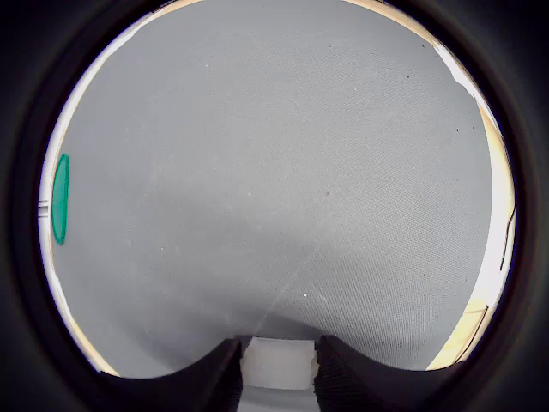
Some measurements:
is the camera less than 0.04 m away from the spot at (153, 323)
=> Nope
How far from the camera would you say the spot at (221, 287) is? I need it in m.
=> 0.084 m or so.
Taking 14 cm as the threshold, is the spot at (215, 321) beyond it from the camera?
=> Nope
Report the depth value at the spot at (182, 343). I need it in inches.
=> About 3.4 in.
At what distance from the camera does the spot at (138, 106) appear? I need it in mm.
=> I'd say 89 mm.
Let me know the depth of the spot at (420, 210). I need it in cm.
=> Roughly 7.6 cm.
